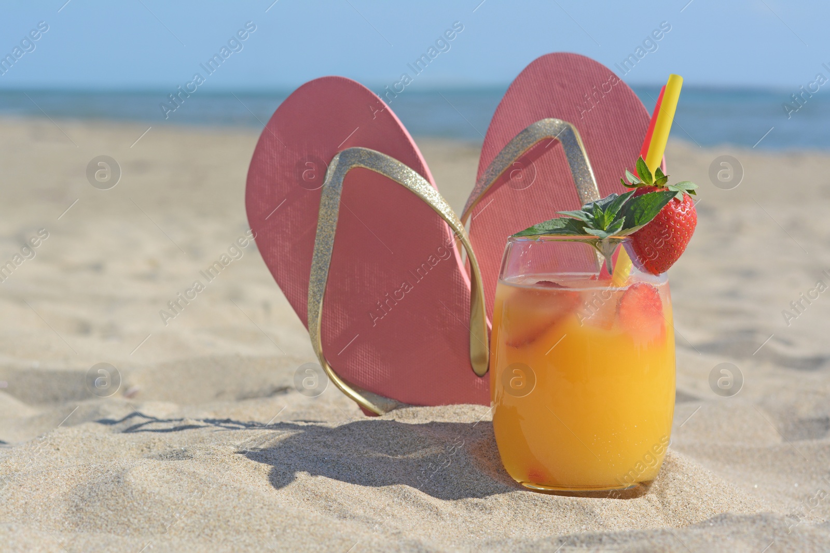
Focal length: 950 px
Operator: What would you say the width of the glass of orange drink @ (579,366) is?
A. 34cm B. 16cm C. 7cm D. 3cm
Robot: C.
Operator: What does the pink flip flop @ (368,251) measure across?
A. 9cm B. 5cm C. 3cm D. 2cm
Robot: A.
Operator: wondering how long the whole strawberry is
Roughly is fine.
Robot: 4cm
